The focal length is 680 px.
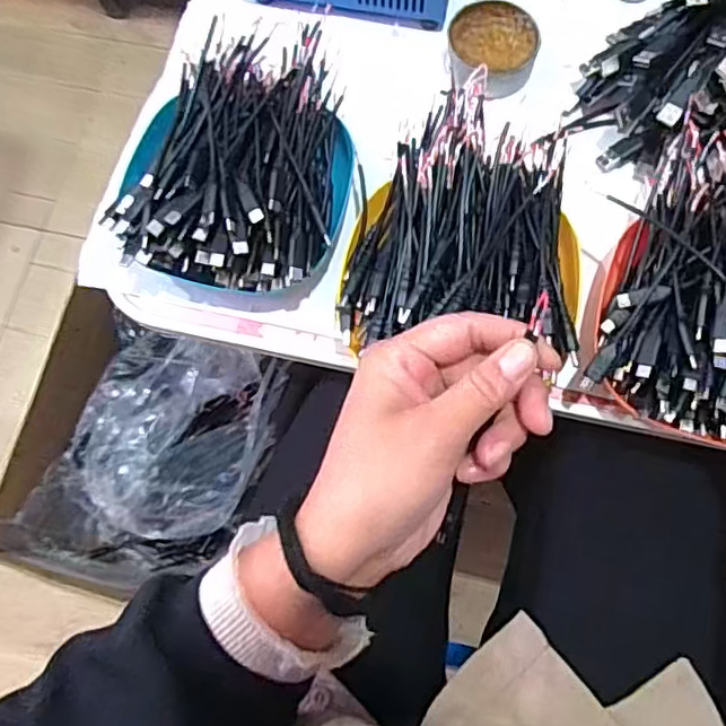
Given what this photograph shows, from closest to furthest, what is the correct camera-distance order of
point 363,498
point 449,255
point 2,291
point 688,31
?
1. point 363,498
2. point 449,255
3. point 688,31
4. point 2,291

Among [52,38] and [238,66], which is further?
[52,38]

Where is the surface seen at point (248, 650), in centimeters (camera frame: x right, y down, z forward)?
(-4.7, 11.8, 30.1)

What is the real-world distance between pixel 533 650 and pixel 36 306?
2.997 ft

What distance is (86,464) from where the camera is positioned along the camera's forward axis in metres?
0.626

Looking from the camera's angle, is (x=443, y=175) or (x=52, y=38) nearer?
(x=443, y=175)

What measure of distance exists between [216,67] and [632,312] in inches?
11.32

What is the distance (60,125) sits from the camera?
44.55 inches

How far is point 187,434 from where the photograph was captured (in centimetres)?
65.8

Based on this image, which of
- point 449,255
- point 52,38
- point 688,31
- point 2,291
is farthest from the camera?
point 52,38

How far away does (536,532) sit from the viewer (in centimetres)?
46.3

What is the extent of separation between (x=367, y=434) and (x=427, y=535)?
0.060m

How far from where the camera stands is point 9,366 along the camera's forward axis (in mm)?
1037

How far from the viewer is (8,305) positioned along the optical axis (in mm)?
1044

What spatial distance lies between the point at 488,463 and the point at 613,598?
0.581ft

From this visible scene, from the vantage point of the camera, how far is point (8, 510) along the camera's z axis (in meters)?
0.717

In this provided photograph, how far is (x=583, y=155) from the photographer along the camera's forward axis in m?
0.450

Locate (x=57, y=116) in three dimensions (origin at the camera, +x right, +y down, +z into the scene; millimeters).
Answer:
(-507, -413, 1125)

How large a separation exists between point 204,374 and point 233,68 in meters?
0.321

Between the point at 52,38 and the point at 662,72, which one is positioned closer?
the point at 662,72

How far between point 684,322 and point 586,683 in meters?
0.224

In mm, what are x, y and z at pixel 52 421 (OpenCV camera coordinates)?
(-330, 59, 758)

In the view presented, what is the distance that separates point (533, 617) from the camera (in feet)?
1.469
